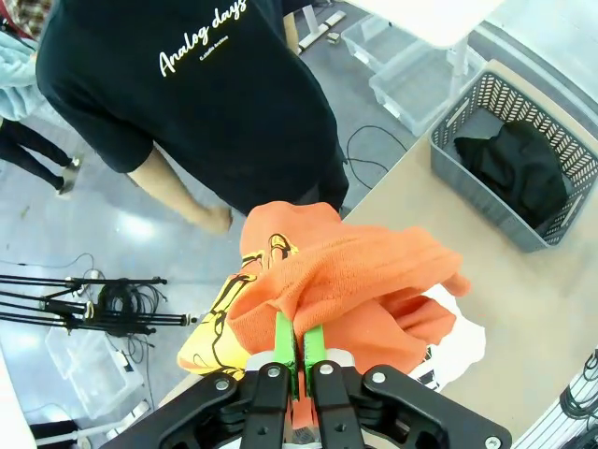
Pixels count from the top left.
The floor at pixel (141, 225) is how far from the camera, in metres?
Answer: 1.961 metres
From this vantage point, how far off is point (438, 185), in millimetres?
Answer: 638 millimetres
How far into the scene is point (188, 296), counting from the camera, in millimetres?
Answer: 1744 millimetres
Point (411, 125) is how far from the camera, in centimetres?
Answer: 151.5 centimetres
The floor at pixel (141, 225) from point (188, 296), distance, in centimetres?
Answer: 58.3 centimetres
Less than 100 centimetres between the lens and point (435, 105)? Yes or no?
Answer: no
